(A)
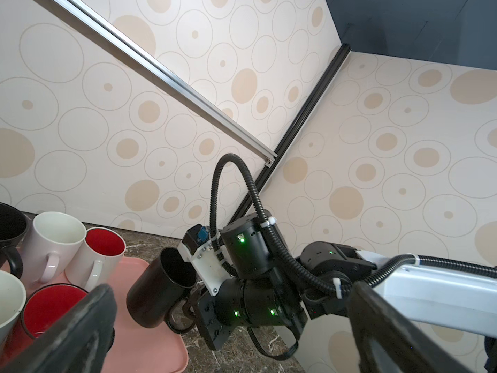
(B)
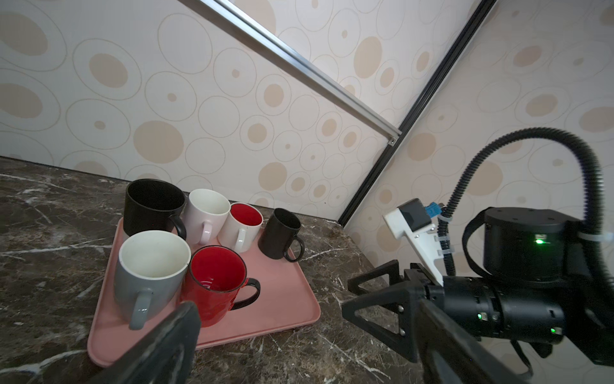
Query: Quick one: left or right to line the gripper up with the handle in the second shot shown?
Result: left
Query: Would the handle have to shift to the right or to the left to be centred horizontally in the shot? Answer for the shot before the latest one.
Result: right
